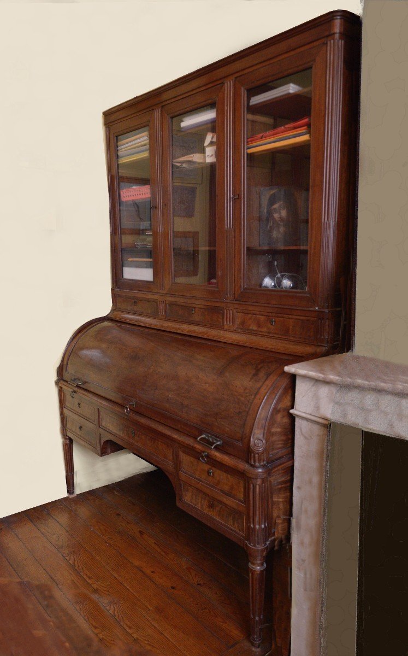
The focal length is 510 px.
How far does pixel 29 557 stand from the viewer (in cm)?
241

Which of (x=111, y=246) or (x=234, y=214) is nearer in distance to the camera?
(x=234, y=214)

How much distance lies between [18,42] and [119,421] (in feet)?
6.39

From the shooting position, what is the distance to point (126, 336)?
256 cm

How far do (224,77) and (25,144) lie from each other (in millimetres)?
1183

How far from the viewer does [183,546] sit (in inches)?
97.7

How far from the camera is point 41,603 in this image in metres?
2.11

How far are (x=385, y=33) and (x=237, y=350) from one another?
1.14 metres

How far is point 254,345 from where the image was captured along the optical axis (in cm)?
199

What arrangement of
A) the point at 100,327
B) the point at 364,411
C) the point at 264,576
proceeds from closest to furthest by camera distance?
the point at 364,411, the point at 264,576, the point at 100,327

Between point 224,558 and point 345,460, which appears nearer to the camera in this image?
point 345,460

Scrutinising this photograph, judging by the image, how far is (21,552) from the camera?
96.7 inches

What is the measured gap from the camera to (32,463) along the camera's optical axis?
2834 millimetres

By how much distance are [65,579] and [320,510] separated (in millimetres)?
1281

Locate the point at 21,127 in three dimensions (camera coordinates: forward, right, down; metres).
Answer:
(2.61, -0.94, -1.03)

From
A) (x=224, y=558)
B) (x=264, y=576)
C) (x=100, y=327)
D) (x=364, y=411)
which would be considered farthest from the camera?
(x=100, y=327)

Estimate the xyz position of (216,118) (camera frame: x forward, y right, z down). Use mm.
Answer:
(2074, 49, -855)

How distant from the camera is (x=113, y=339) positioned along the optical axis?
2.61m

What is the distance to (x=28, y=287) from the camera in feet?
8.98

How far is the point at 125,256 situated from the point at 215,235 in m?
0.87

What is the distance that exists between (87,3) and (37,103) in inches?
23.6

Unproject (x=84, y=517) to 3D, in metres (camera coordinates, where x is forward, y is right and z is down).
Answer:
(2.74, -0.65, 1.02)

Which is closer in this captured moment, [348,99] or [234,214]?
[348,99]
